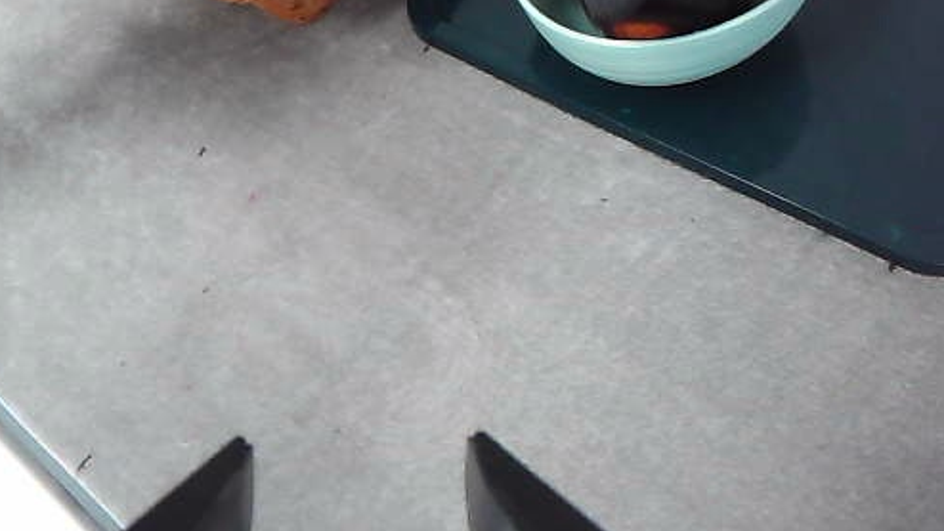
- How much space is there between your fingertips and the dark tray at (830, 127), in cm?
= 28.8
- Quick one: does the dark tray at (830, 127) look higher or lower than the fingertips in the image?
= higher
